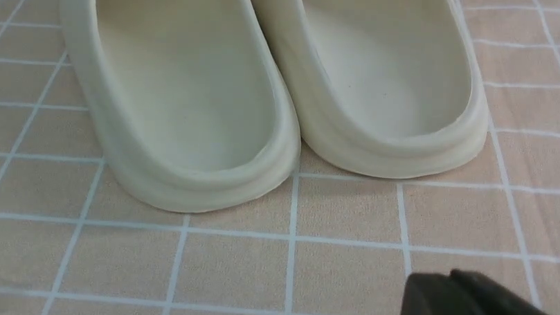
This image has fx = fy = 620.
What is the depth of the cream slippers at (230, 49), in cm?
32.0
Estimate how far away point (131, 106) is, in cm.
29.6
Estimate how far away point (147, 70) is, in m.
0.34
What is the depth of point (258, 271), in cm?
26.4
